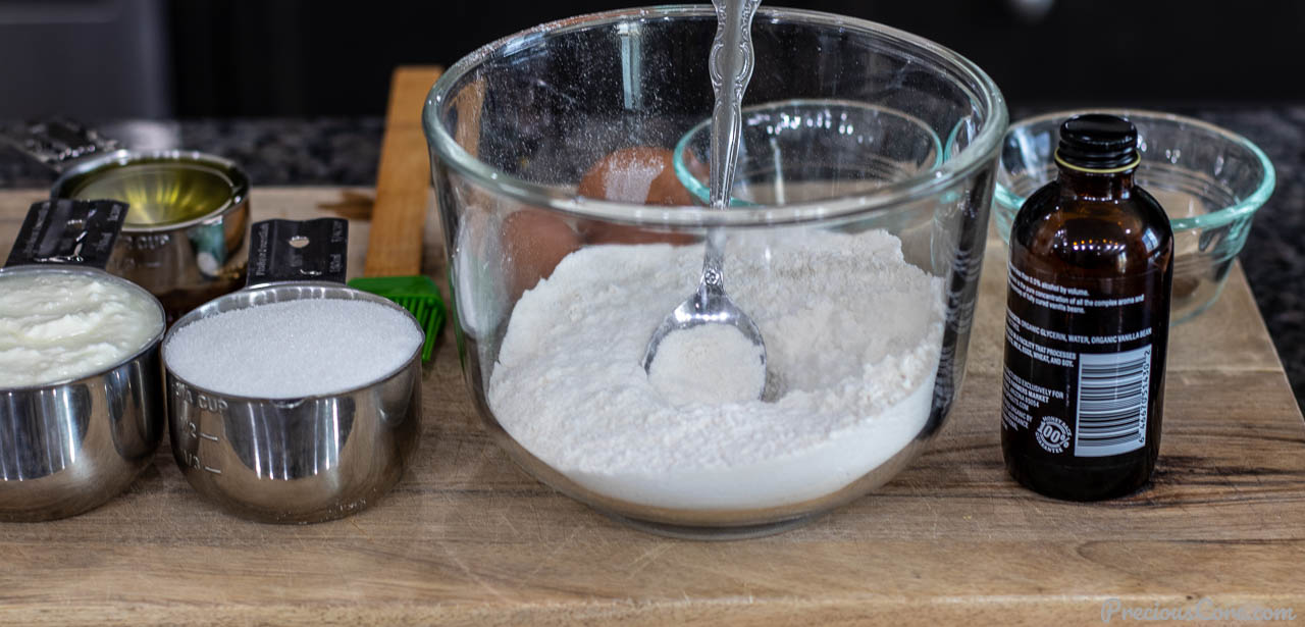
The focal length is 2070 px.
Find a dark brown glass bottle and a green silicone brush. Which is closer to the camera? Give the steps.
Dark brown glass bottle: at (1087, 321), depth ≈ 63.3 cm
Green silicone brush: at (404, 208), depth ≈ 84.7 cm
Depths: 63.3 < 84.7
Closer: dark brown glass bottle
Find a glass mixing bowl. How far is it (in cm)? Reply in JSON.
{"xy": [1173, 176], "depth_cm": 81.5}
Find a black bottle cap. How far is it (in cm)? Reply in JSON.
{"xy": [1098, 143], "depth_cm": 61.4}
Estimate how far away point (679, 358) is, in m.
0.65
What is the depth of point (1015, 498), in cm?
67.1
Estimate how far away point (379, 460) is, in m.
0.66
